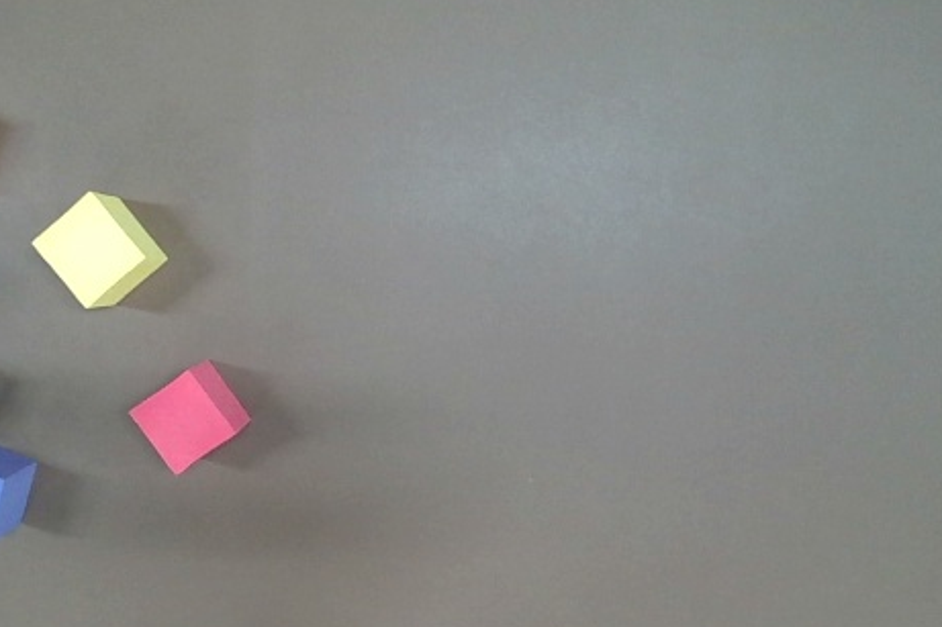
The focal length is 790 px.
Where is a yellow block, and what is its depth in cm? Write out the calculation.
Pixel: (97, 246)
Opposite edges: (63, 279), (136, 219)
Size in the image = √((136 - 63)² + (279 - 219)²) = 94 px
True size ≈ 7.0 cm
Depth = focal length × true size / size in the image = 790 × 7.0 / 94 = 58.8 cm
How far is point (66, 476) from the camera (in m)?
0.682
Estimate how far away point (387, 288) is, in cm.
63.9
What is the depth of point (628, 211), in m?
0.619
